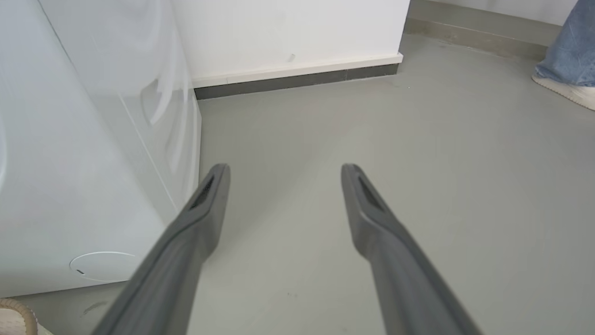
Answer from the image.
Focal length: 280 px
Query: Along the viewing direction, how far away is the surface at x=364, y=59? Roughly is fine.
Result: roughly 94 cm
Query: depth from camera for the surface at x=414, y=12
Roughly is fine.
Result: roughly 132 cm
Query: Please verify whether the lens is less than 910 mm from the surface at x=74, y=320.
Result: yes
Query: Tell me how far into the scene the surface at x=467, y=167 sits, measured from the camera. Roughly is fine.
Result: roughly 72 cm
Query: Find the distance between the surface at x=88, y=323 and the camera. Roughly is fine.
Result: roughly 46 cm
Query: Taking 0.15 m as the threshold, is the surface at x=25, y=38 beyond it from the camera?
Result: yes
